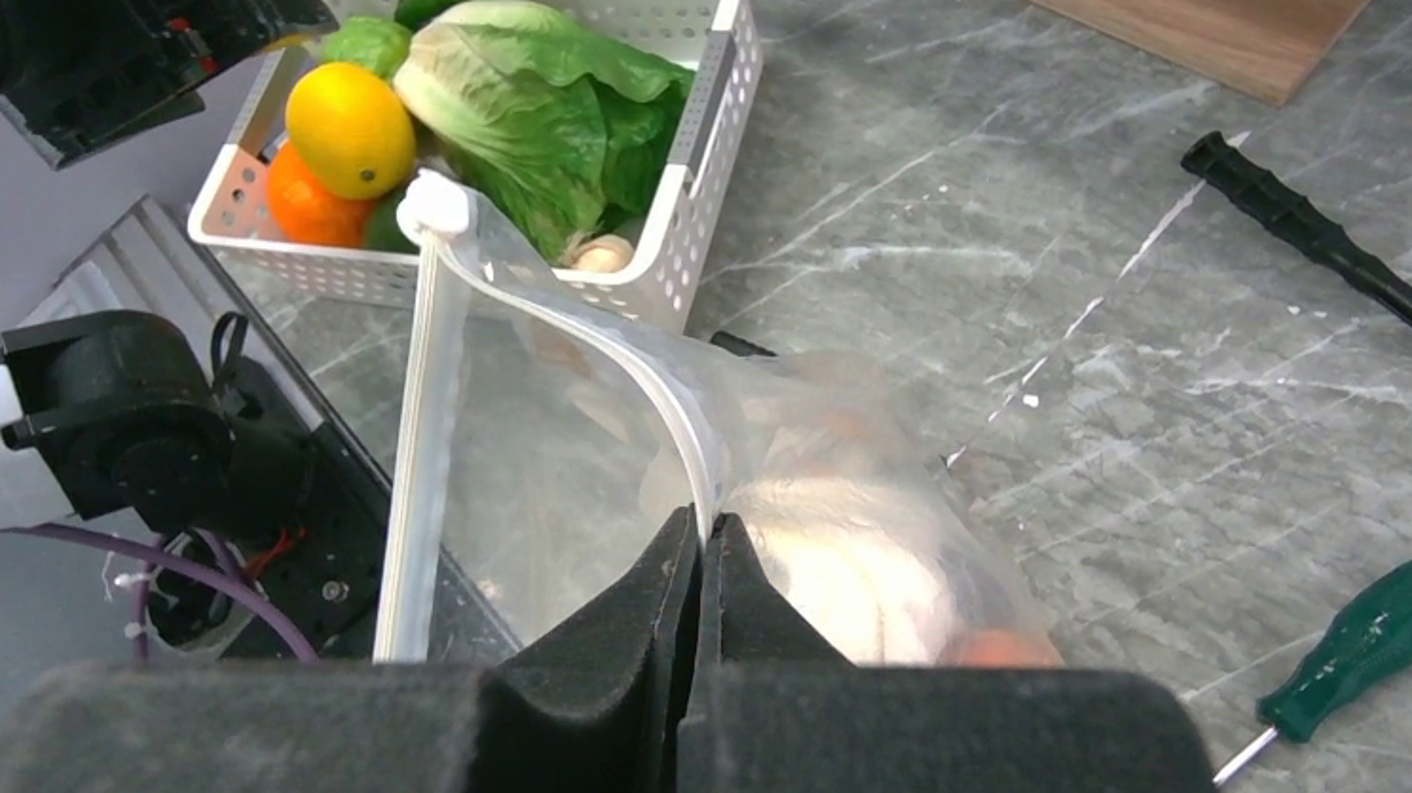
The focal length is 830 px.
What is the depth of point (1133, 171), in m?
0.412
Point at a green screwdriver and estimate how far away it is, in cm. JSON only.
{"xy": [1401, 615], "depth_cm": 30.0}
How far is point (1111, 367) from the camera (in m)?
0.382
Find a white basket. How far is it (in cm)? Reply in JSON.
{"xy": [680, 14], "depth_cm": 47.8}
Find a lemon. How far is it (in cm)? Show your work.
Location: (352, 131)
Edge pixels: (303, 162), (398, 99)
Apparent size = sqrt((398 - 303)^2 + (162 - 99)^2) = 114 px
Real size: about 6.0 cm
Depth = focal length * real size / apparent size = 830 * 6.0 / 114 = 43.7 cm
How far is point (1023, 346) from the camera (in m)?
0.396
